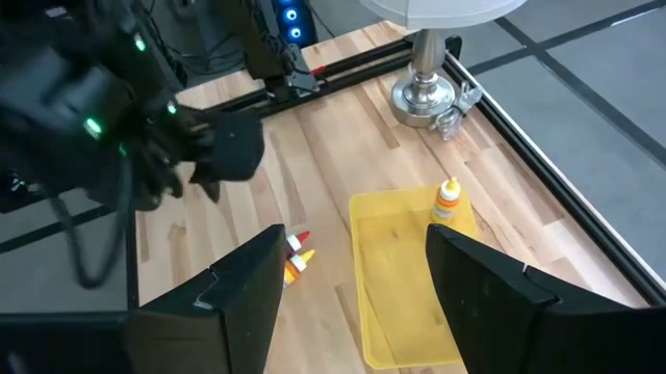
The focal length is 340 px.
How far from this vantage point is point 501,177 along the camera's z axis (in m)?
0.604

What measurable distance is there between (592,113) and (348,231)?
5.648 feet

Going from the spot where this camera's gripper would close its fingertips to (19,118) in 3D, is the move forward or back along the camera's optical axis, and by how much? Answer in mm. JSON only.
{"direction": "forward", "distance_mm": 77}

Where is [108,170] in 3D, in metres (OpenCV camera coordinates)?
(-0.154, -0.009, 0.232)

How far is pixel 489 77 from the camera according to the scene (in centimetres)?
187.4

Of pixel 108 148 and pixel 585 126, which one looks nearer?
pixel 108 148

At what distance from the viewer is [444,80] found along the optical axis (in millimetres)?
690

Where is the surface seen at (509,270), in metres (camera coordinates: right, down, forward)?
(0.040, 0.019, 0.075)

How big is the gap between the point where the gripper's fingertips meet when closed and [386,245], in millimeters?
471

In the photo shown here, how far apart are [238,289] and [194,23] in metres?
2.566

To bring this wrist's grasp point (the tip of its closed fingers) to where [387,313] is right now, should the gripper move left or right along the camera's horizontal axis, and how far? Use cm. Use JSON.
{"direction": "right", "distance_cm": 7.6}

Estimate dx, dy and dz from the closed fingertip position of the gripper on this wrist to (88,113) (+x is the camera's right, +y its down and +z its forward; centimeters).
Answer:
(-16.0, -6.2, 9.7)

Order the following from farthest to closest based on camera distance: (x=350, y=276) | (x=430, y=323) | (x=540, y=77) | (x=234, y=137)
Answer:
(x=540, y=77) → (x=350, y=276) → (x=430, y=323) → (x=234, y=137)

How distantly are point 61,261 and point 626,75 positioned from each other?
3008 mm

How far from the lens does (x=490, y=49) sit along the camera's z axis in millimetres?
1994

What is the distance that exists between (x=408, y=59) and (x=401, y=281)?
50.5 cm

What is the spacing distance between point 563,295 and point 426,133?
64.1 centimetres

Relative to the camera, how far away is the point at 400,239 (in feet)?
1.866

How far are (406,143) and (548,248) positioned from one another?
11.89 inches

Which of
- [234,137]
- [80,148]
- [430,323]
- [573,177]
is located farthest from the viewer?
[573,177]

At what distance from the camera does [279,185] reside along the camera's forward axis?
2.158 feet

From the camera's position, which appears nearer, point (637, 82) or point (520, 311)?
point (520, 311)

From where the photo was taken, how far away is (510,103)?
1.763 metres

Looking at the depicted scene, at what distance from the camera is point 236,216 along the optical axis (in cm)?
63.3

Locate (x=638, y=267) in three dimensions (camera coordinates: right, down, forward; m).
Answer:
(0.443, 0.120, 0.480)

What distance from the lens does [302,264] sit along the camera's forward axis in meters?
0.544

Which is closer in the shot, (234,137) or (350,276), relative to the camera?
(234,137)
